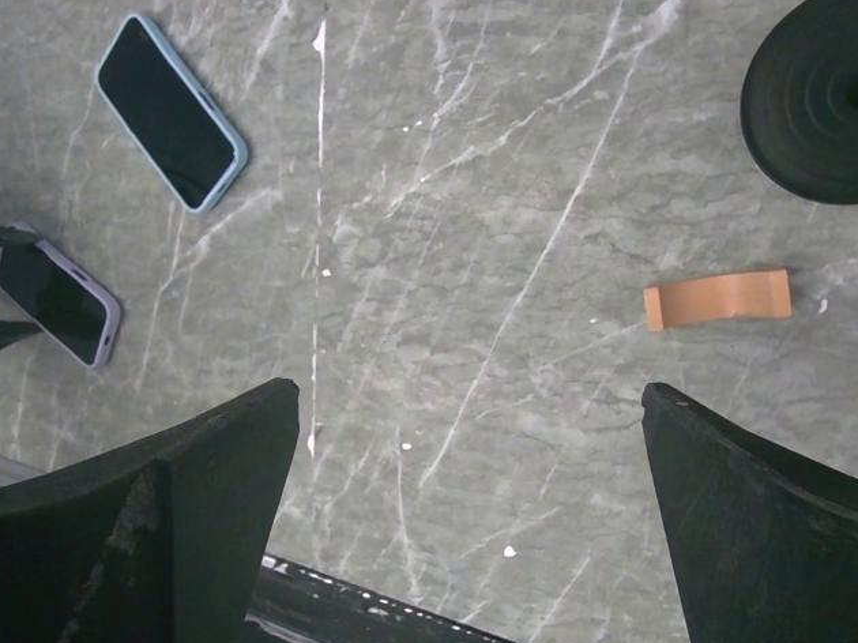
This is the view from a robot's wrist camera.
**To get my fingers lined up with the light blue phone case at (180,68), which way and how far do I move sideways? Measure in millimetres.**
Left 231 millimetres.

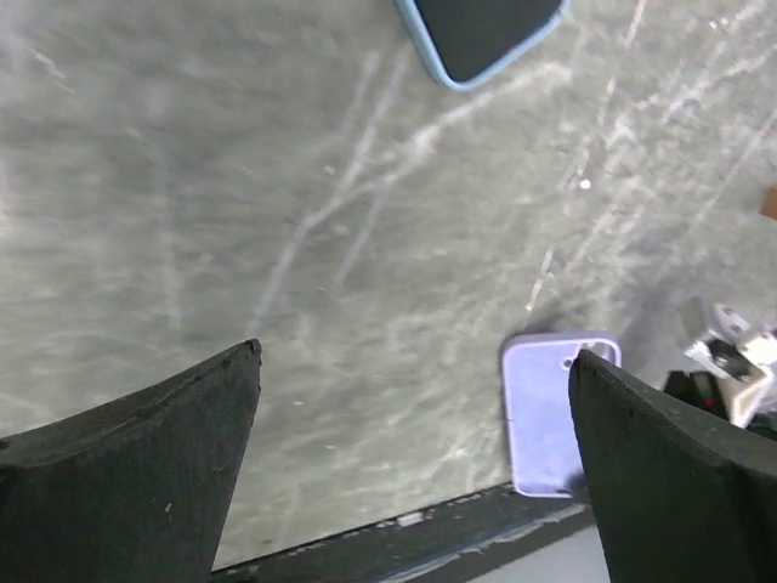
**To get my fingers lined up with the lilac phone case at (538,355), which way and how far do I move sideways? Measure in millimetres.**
Right 78 millimetres.

